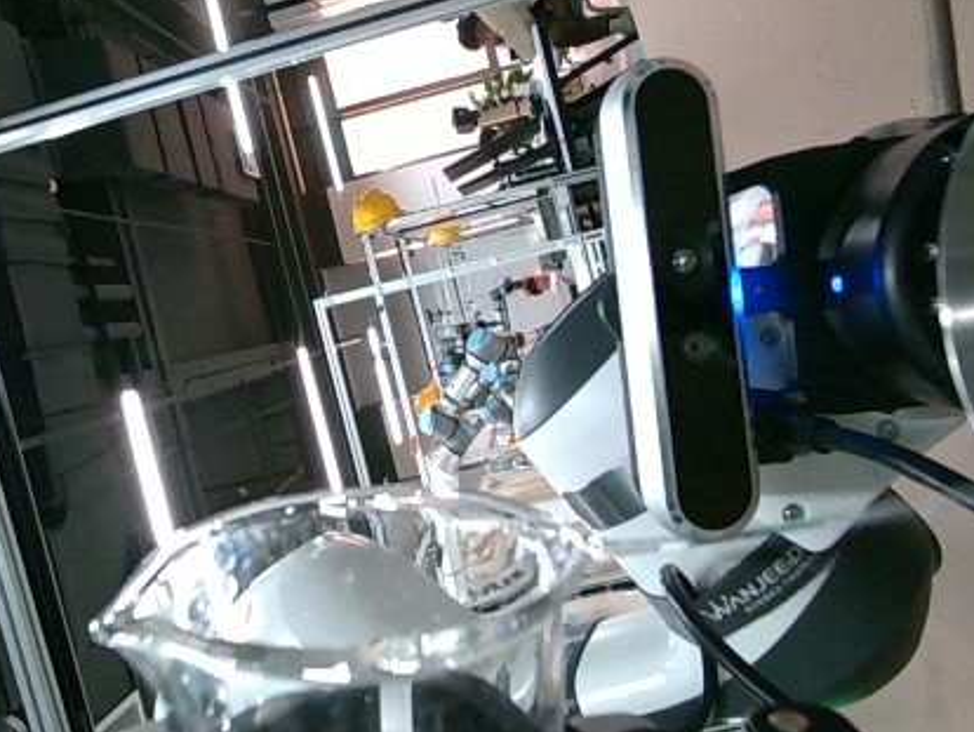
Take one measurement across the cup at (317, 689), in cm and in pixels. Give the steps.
Actual size ≈ 4.7 cm
Opposite edges: (154, 689), (563, 689)
Size in the image = 563 − 154 = 409 px
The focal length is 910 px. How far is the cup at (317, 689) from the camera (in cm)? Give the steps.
Distance = focal length × actual size / size in the image = 910 × 4.7 / 409 = 10.5 cm
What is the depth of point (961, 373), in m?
0.180
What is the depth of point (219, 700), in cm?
9.7
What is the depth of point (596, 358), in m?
0.255
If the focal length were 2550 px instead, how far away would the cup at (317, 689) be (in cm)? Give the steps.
Distance = focal length × actual size / size in the image = 2550 × 4.7 / 409 = 29.3 cm
